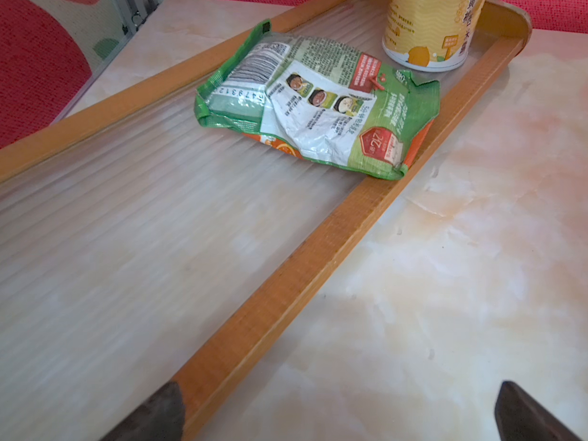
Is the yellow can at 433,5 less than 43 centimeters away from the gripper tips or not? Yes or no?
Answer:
Yes
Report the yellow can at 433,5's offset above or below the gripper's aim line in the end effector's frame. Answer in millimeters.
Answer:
110 millimeters up
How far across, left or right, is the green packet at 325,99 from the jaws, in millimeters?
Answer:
10 millimeters to the left
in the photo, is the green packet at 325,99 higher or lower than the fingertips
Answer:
Higher
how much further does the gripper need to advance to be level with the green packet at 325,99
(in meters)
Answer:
0.153 meters
